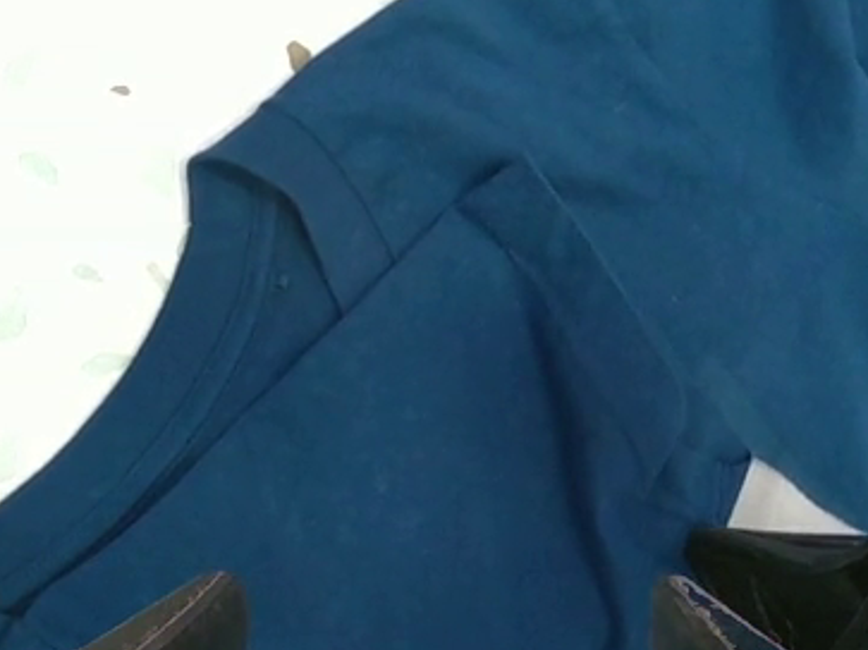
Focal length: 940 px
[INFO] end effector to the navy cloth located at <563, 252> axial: 18 centimetres
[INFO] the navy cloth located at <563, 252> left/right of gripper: Right
